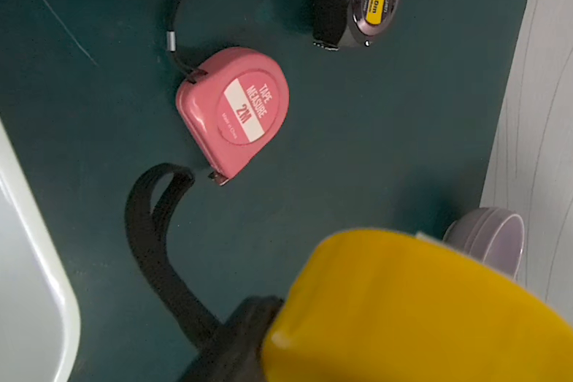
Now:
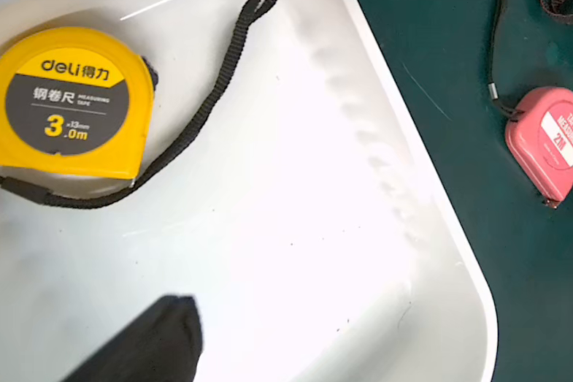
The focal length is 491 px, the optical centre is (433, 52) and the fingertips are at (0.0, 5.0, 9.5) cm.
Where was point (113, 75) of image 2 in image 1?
out of view
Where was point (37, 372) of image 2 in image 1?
out of view
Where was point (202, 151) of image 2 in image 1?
out of view
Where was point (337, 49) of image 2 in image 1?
out of view
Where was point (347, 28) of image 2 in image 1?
out of view
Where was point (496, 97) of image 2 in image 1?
[174, 49]
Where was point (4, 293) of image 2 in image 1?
out of view
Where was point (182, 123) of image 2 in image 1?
out of view
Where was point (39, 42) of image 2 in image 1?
out of view
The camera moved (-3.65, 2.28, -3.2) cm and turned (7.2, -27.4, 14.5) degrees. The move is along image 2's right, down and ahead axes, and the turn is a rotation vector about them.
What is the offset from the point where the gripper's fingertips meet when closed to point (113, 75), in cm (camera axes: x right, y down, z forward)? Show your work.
In image 1: out of view, so can't triangulate
Depth by eye ≈ 19.8 cm
Right of the camera = (x - centre x) × depth / focal length = (113 - 433) × 19.8 / 491 = -12.9 cm
Down from the camera = (y - centre y) × depth / focal length = (75 - 52) × 19.8 / 491 = 0.9 cm
From the fingertips = (right, down, depth) - fingertips = (-12.9, 0.9, 19.8) - (0.0, 5.0, 9.5) = (-12.9, -4.1, 10.3) cm
Between the fingers? no
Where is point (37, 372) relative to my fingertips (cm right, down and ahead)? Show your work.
In image 1: out of view, so can't triangulate
Depth by eye ≈ 19.5 cm
Right of the camera ≈ -15.8 cm
Down from the camera ≈ 12.0 cm
From the fingertips = (right, down, depth) - fingertips = (-15.8, 12.0, 19.5) - (0.0, 5.0, 9.5) = (-15.8, 7.0, 10.0) cm
Between the fingers? no
